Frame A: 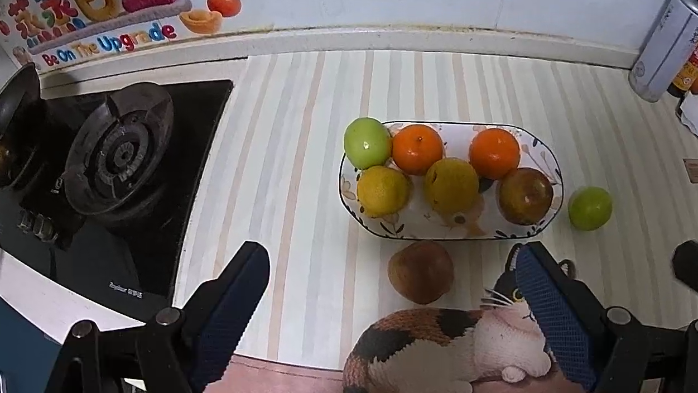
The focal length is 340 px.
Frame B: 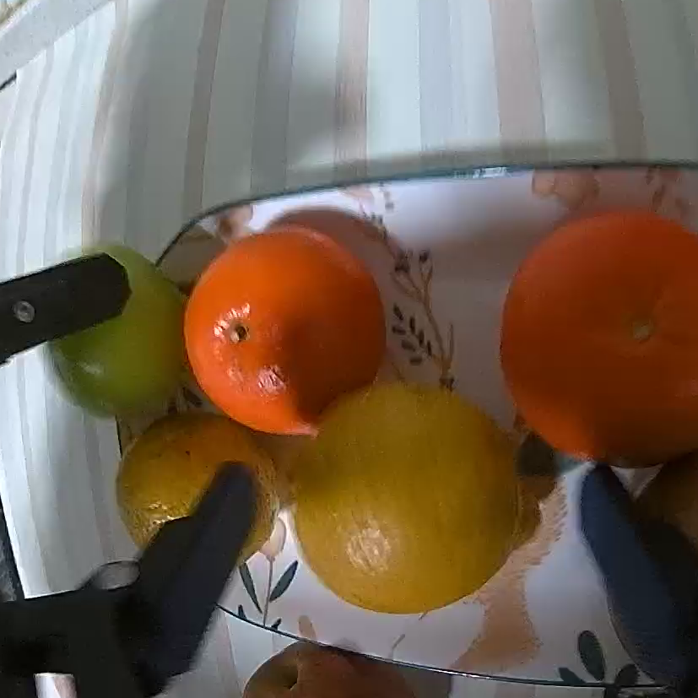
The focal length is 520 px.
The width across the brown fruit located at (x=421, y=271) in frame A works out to 65 mm.
